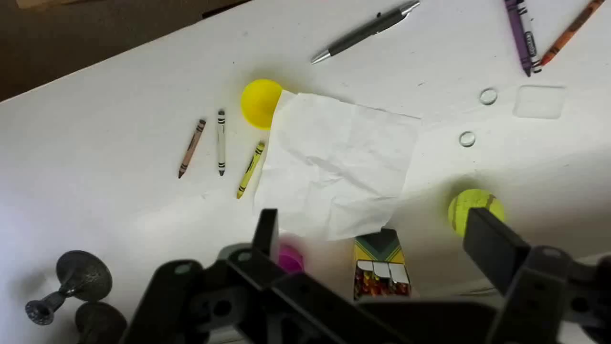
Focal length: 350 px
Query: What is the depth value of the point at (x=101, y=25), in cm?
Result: Around 122.3 cm
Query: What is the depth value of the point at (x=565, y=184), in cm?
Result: Around 44.1 cm
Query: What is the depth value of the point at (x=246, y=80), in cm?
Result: Around 44.5 cm
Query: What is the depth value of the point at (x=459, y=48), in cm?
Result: Around 40.6 cm
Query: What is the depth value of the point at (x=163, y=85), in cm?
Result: Around 45.9 cm
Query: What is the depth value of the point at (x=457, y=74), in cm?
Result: Around 41.5 cm
